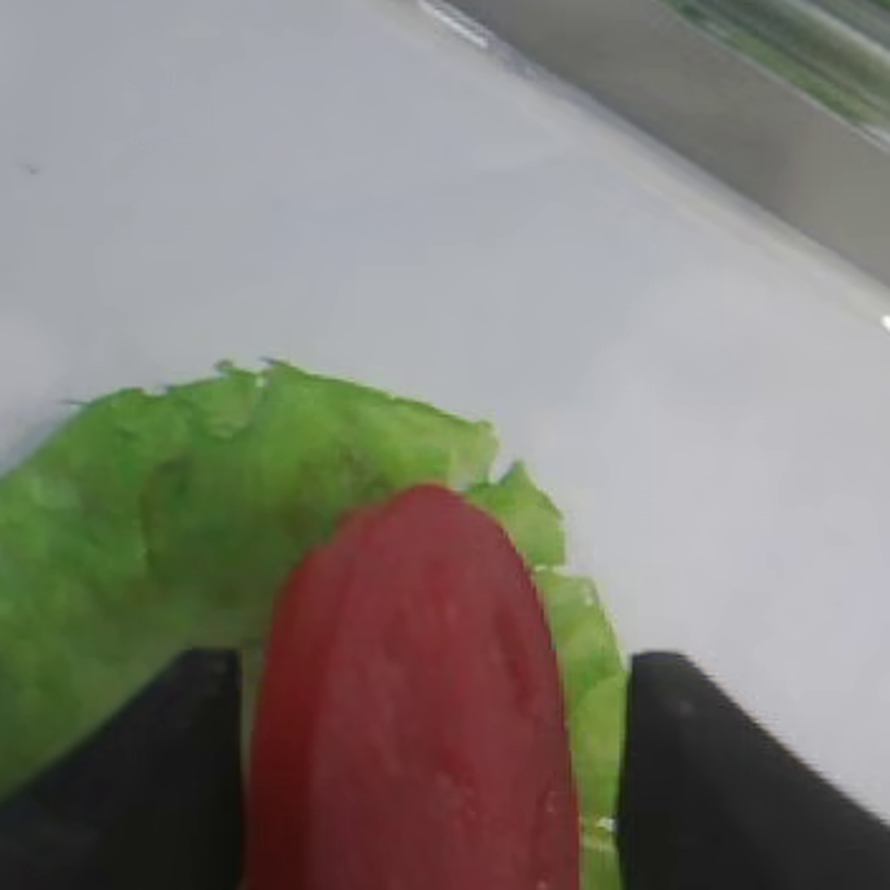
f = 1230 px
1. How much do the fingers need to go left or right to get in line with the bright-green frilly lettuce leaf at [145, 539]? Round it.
left 4 cm
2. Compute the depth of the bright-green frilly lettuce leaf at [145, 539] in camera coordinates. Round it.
around 18 cm
